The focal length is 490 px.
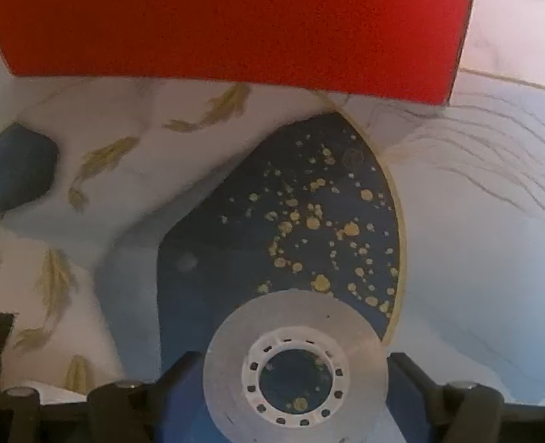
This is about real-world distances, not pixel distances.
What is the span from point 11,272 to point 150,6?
149 millimetres

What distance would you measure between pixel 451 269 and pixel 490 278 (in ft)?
0.058

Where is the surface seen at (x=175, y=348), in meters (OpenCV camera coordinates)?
(-0.038, 0.049, 0.186)

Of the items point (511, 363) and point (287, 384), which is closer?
point (287, 384)

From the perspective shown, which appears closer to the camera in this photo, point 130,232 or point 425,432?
point 425,432

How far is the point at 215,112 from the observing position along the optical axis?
0.849 feet

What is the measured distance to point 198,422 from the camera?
16.7cm

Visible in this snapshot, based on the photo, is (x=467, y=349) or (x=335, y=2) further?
(x=335, y=2)

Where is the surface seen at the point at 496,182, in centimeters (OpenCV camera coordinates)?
(10.8, -2.0, 22.2)

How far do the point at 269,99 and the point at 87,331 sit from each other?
15.1cm

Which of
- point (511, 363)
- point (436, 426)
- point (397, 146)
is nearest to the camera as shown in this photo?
point (436, 426)

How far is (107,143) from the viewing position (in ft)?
0.826

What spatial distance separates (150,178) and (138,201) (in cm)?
1.5

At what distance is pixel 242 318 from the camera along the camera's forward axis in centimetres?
15.2

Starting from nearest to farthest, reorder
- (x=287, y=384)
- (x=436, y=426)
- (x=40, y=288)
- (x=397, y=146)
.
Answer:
(x=436, y=426), (x=287, y=384), (x=40, y=288), (x=397, y=146)

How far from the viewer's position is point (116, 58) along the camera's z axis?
27.2 cm

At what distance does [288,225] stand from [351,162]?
46mm

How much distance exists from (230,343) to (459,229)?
11.8 centimetres

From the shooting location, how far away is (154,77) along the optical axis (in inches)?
11.04

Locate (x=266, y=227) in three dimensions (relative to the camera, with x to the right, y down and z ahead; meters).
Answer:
(-0.003, 0.002, 0.215)

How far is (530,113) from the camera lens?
0.816 feet

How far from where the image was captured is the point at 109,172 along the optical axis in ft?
0.787

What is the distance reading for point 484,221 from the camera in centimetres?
20.9
